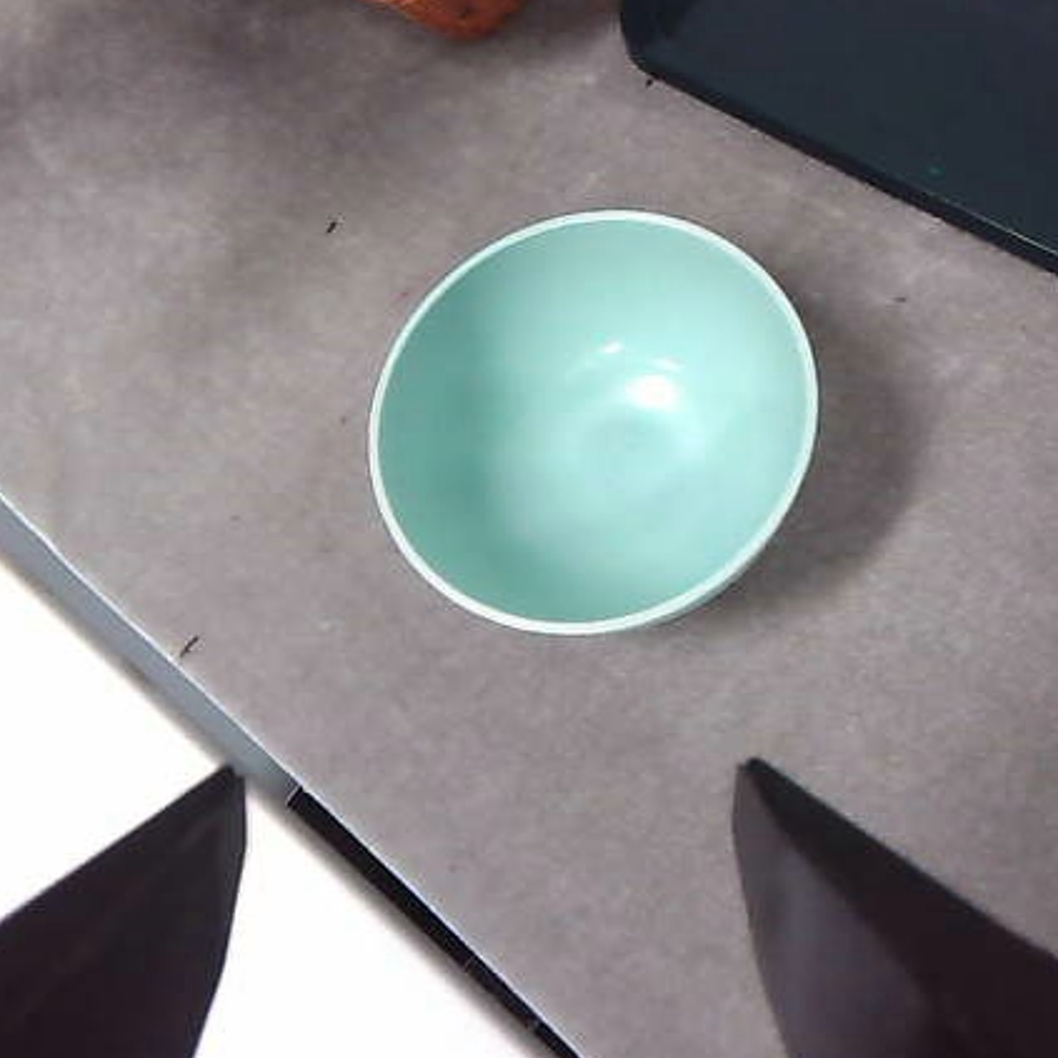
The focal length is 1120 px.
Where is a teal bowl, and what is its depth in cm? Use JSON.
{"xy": [596, 406], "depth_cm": 35.5}
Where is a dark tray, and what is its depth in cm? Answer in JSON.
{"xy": [1051, 88], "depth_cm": 34.0}
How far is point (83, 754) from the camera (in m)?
0.374
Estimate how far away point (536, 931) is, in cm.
31.5
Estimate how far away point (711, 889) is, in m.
0.305
